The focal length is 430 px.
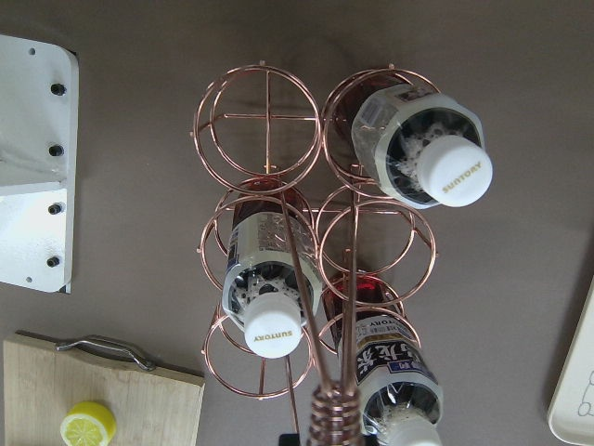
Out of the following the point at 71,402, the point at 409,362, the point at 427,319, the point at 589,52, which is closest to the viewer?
the point at 409,362

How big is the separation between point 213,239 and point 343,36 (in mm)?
232

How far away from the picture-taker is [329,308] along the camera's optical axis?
1.408ft

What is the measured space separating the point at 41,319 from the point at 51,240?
10.8 centimetres

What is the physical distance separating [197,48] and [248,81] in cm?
5.5

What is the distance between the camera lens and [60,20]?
40.1 cm

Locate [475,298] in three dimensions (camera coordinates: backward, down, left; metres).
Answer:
(-0.443, 0.075, -0.183)

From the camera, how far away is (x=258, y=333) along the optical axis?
24.5 cm

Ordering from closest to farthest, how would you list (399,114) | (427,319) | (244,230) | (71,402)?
1. (399,114)
2. (244,230)
3. (427,319)
4. (71,402)

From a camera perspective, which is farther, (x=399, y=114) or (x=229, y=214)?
(x=229, y=214)

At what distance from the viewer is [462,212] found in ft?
1.378

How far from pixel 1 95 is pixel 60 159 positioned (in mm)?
76

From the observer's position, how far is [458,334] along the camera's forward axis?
45.6 cm

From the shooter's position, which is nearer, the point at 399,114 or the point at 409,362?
the point at 399,114

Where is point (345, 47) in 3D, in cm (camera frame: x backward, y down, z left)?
(-38.8, -16.0, -4.3)

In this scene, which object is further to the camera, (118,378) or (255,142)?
(118,378)

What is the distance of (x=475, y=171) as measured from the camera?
22.1cm

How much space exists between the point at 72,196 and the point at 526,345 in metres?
0.496

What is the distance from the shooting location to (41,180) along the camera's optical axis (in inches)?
15.89

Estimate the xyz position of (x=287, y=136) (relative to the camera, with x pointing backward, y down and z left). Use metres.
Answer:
(-0.413, -0.086, 0.010)

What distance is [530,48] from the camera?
37.7 cm

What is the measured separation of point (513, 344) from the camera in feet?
1.487

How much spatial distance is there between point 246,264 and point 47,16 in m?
0.319
